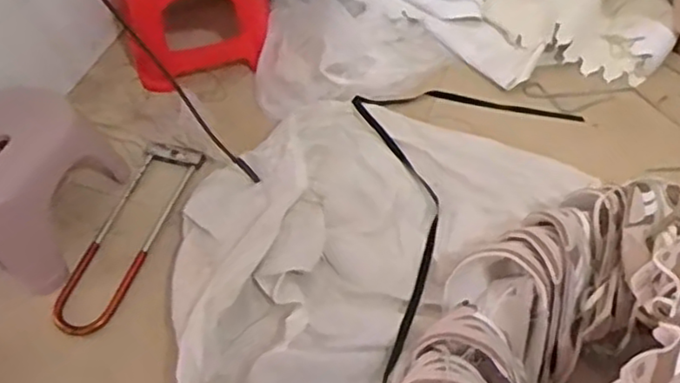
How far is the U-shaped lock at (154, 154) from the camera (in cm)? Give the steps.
Opposite edges: (183, 146), (68, 334)
Real size ~ 38.7 cm
Size in pixels = sqrt((183 - 68)**2 + (334 - 146)**2) = 220 px
Focal length ~ 650 px
Distance = focal length * real size / size in pixels = 650 * 38.7 / 220 = 114.3 cm
